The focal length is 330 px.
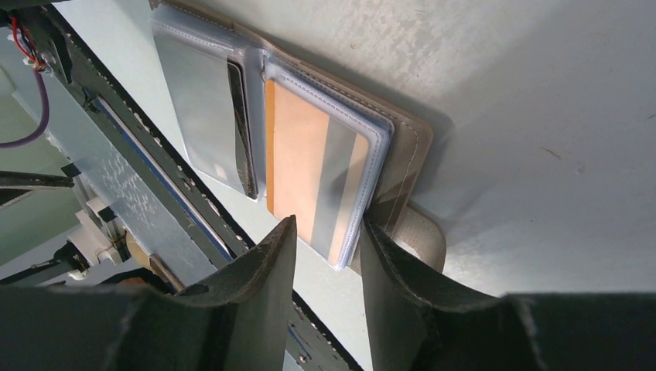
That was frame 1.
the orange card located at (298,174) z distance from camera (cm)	16
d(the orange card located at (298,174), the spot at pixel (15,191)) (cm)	14
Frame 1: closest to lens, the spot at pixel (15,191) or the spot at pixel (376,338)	spot at pixel (376,338)
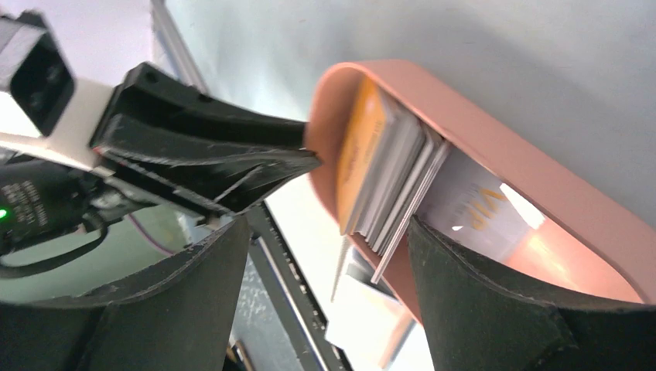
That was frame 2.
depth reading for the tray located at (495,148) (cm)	13
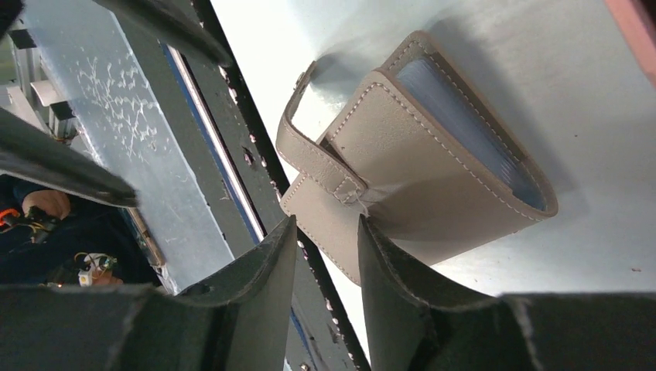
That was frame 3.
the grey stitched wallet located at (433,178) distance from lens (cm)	11
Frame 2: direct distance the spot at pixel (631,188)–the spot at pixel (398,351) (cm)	19
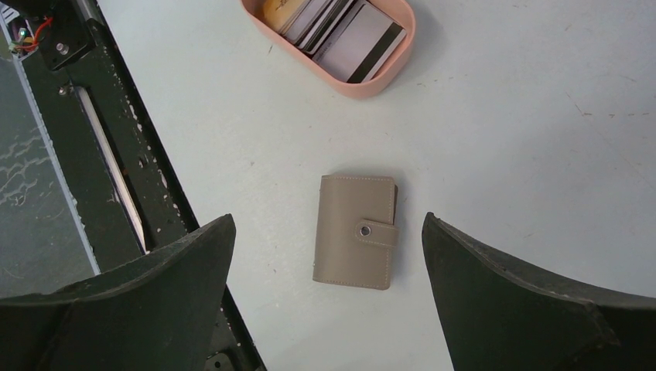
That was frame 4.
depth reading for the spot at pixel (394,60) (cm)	32
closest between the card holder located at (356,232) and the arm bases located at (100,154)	card holder
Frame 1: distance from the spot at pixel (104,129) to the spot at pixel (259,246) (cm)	37
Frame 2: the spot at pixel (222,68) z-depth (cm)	41
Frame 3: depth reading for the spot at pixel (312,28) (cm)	15
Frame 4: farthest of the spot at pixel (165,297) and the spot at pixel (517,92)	spot at pixel (517,92)
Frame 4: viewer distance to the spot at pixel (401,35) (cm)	34
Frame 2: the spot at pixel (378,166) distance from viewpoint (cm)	17
